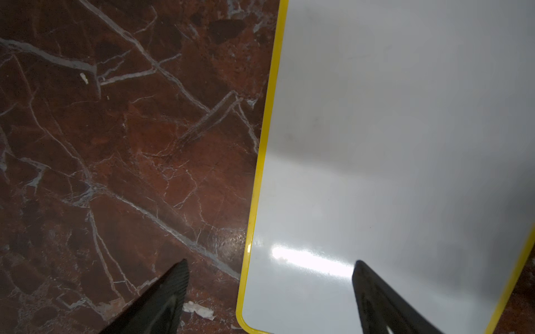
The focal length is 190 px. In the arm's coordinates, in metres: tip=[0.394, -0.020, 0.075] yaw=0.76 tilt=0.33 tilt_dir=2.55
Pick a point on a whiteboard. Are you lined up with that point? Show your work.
Whiteboard: at (394, 180)
Where the gripper would land: (272, 219)
Error right in the picture ~ 0.093 m
Error up in the picture ~ 0.033 m
Picture right, in the arm's axes = (cos(yaw), sin(yaw)) = (cos(0.76), sin(0.76)) = (0.725, 0.689)
Picture up, in the arm's axes = (-sin(yaw), cos(yaw)) = (-0.689, 0.725)
Move = error right * picture right + error up * picture up = 0.093 * (0.725, 0.689) + 0.033 * (-0.689, 0.725) = (0.045, 0.088) m
New position = tip + move = (0.394, -0.020) + (0.045, 0.088) = (0.439, 0.068) m
Distance to move = sqrt(0.045**2 + 0.088**2) = 0.099 m
Lined up (within 0.02 m)? 0.099 >= 0.02, so no
